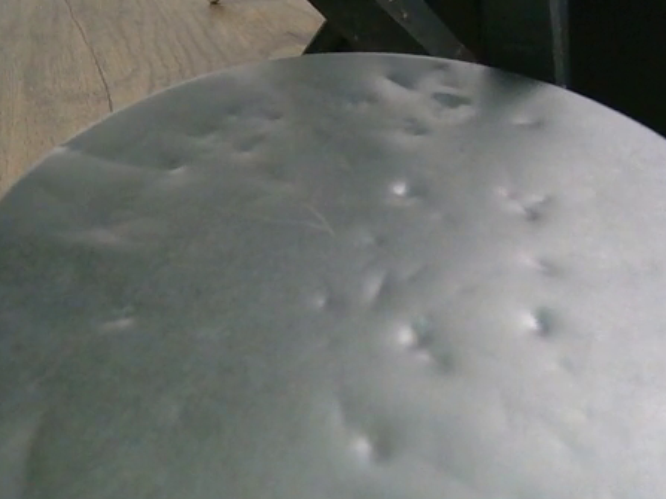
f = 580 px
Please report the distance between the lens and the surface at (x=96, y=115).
It's 247 millimeters away.
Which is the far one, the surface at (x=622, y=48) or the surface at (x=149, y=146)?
The surface at (x=622, y=48) is more distant.
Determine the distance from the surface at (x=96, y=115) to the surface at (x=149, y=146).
My estimate is 198 millimeters.
